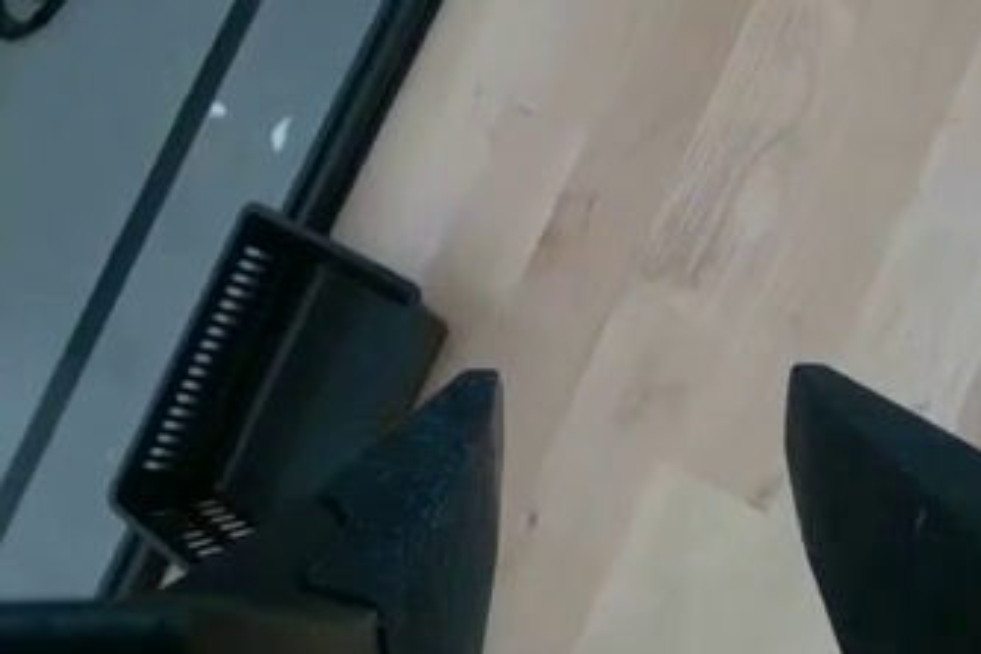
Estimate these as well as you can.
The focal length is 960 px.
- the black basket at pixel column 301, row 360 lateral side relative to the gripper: left
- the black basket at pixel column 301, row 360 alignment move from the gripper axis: 13.3 centimetres left, then 16.3 centimetres down
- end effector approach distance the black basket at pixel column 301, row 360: 32.1 centimetres
